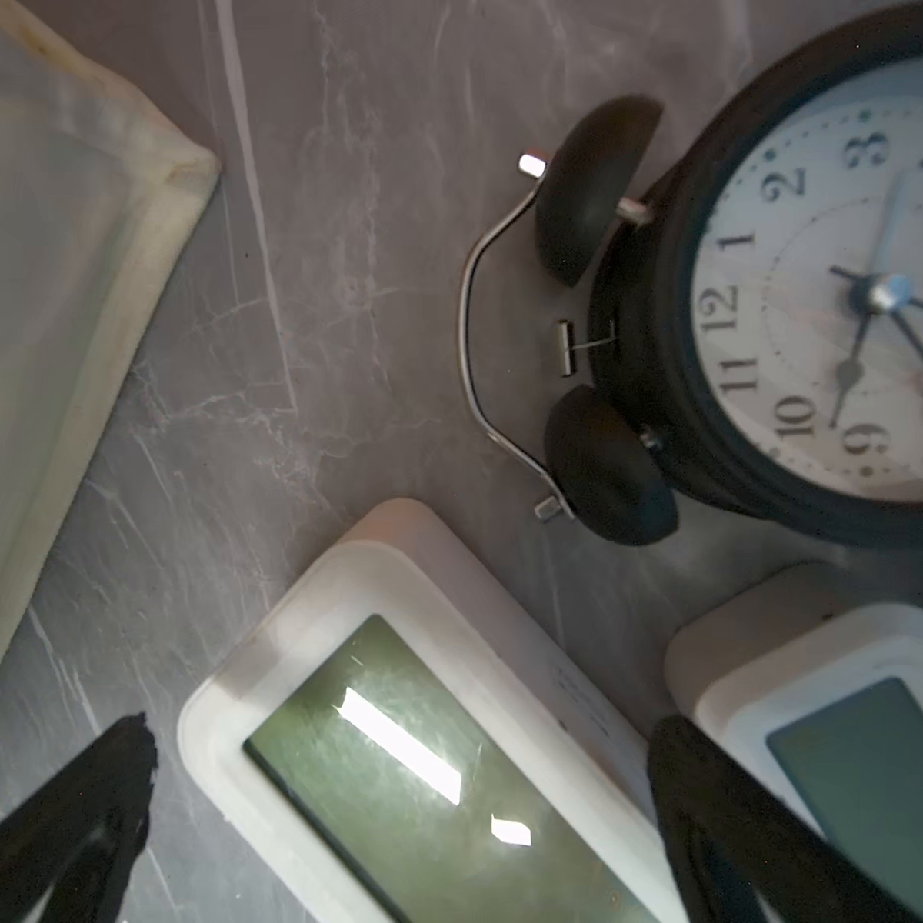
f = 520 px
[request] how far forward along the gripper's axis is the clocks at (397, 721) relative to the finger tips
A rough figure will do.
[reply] 1 cm
